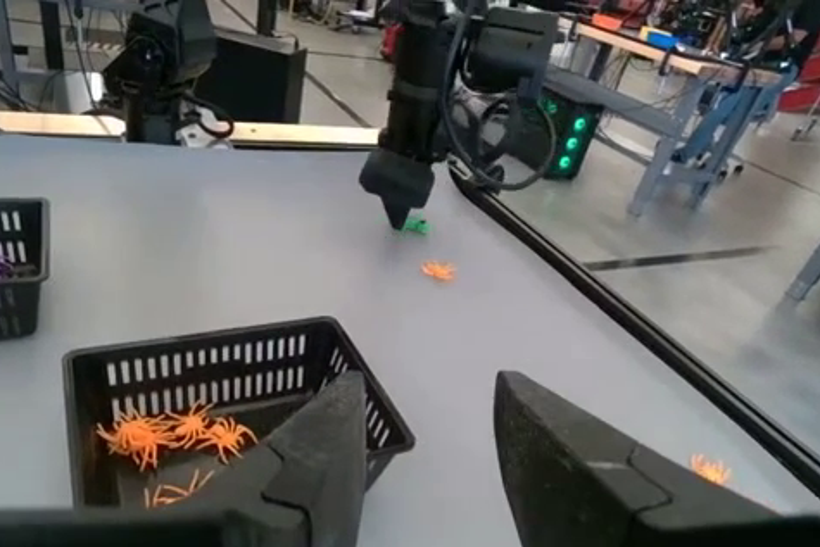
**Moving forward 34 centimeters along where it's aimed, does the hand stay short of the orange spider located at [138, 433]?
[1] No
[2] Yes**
1

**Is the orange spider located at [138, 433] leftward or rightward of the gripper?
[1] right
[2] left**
2

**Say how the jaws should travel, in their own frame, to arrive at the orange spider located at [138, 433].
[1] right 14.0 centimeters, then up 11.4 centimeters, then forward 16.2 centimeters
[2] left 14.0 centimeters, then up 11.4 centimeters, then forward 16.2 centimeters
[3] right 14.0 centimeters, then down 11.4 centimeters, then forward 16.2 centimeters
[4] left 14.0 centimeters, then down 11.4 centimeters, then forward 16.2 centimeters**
4

